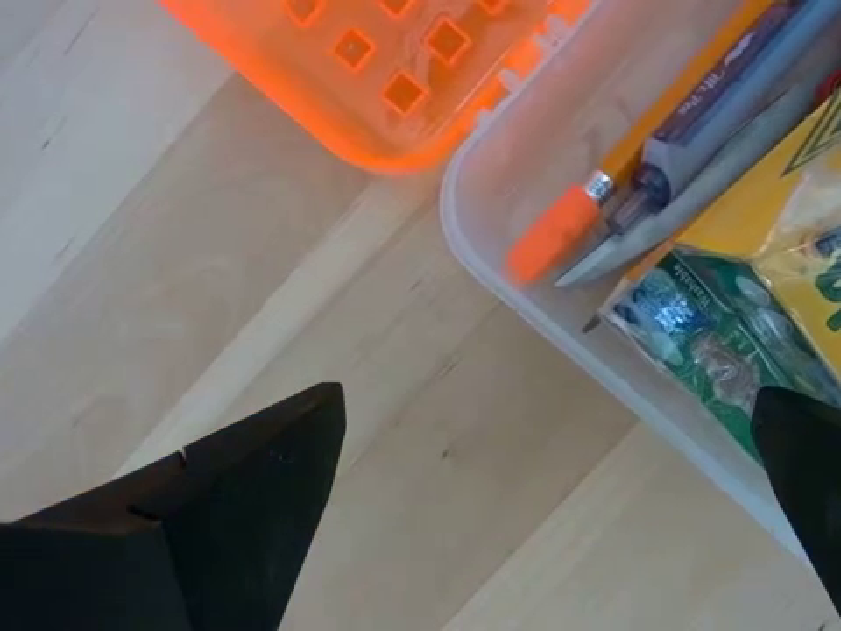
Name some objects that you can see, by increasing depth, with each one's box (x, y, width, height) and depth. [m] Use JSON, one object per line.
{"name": "orange pencil with eraser", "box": [506, 0, 277, 286], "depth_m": 0.139}
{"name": "orange plastic basket", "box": [161, 0, 428, 174], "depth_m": 0.144}

